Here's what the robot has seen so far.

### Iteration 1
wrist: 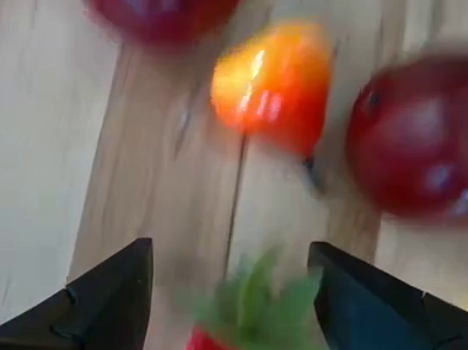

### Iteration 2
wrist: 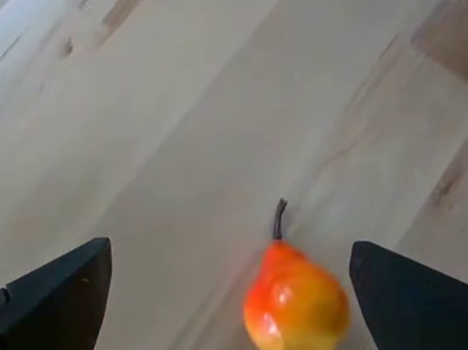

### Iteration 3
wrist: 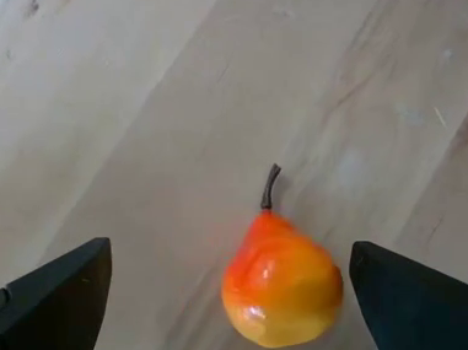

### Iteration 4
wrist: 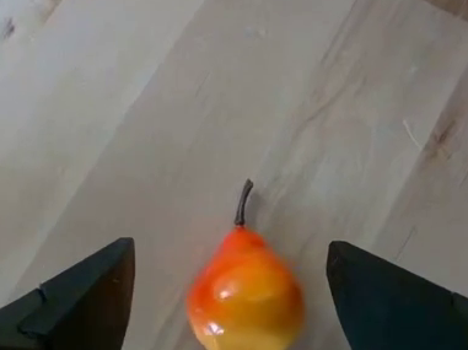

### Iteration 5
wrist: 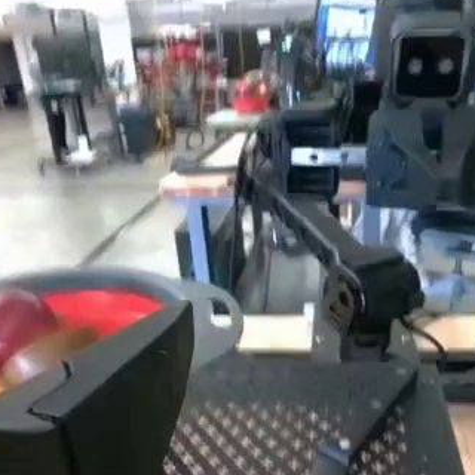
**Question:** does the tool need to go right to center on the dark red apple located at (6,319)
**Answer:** nope

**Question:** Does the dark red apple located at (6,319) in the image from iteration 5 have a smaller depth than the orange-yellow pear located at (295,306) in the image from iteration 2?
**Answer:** nope

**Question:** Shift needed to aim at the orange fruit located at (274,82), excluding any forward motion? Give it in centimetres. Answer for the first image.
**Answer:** right 0.9; up 4.8

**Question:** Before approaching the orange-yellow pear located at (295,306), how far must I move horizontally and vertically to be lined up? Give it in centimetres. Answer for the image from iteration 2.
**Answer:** right 1.7; down 1.1

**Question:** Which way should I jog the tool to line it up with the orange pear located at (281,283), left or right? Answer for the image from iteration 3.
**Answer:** right

